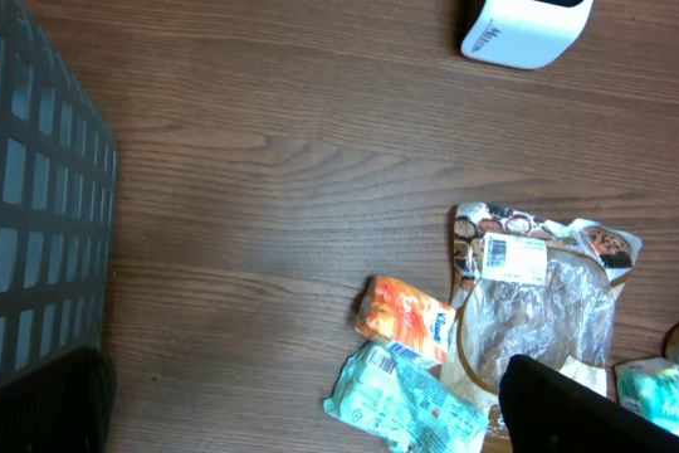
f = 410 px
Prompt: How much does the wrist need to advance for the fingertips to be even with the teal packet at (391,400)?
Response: about 17.2 cm

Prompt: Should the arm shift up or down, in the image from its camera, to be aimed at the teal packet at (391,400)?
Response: down

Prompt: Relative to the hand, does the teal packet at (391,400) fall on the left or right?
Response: right

